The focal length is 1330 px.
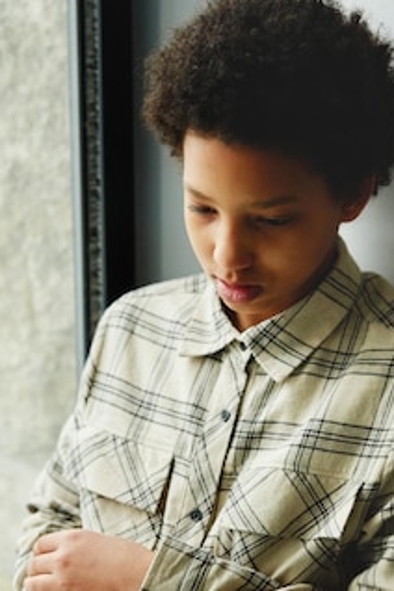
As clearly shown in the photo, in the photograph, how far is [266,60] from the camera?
1.26 m

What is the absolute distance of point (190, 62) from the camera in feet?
4.24

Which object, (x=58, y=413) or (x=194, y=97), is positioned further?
(x=58, y=413)

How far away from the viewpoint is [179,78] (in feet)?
4.25

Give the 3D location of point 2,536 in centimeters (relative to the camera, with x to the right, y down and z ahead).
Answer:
(-29, 36, 199)

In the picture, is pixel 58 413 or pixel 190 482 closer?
pixel 190 482

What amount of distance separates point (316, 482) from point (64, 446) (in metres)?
0.32

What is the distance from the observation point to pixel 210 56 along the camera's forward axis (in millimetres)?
1281

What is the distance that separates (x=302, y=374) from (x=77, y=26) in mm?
559

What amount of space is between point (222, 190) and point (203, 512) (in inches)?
12.7

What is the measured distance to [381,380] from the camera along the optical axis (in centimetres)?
128

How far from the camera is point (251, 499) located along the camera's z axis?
1.30 metres

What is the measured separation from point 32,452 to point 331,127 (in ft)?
2.87

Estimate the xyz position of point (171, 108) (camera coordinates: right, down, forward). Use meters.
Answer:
(-0.02, -0.18, 1.31)

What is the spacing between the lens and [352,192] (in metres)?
1.32

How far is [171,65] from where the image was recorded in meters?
1.31

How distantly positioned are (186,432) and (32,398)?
61 cm

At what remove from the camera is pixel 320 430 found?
128 centimetres

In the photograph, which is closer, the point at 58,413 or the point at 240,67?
the point at 240,67

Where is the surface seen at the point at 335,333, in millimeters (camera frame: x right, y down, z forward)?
(138, 38, 1330)

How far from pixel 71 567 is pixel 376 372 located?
0.36 metres
